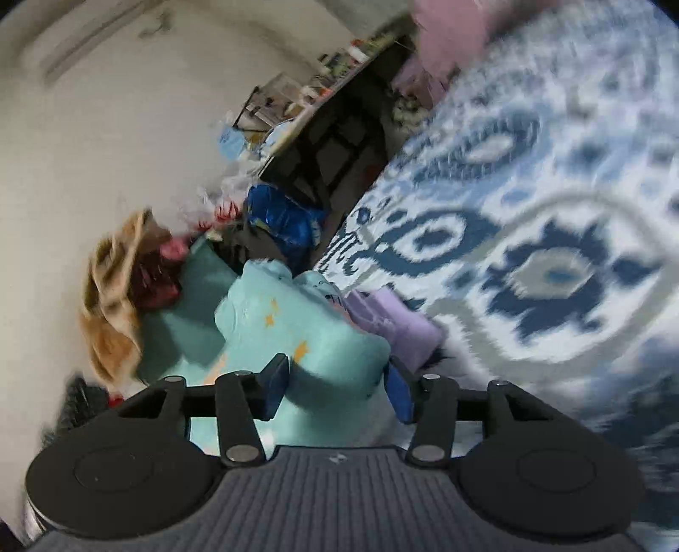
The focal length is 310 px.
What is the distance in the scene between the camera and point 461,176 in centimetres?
34.2

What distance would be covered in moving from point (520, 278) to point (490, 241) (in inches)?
2.26

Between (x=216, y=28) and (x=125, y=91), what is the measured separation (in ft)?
2.373

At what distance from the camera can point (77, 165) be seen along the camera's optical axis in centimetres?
102.6

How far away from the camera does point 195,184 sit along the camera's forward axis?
4.475 feet

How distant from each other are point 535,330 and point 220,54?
2.030m

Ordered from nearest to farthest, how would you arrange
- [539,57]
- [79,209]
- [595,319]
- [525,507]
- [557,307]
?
[525,507] → [595,319] → [557,307] → [539,57] → [79,209]

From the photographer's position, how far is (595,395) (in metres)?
0.104

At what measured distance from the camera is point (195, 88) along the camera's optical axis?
4.404ft

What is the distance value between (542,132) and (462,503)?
358 millimetres

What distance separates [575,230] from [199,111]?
5.625 feet

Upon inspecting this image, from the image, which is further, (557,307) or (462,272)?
(462,272)

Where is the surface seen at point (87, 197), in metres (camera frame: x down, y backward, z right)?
(-0.400, -1.063, -1.113)

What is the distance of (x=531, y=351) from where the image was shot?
0.151 m

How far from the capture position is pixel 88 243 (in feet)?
3.490

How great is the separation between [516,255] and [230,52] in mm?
1998

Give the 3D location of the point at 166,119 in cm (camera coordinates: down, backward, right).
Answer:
(-83.4, -127.1, -84.1)

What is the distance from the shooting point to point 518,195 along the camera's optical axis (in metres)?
0.238

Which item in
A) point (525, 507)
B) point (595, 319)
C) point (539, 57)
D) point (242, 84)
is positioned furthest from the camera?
point (242, 84)

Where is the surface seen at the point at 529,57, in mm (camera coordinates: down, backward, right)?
(-440, -400, 375)

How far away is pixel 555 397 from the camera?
0.123 metres

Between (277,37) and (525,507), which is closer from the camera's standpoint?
(525,507)

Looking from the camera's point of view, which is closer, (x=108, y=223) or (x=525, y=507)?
(x=525, y=507)
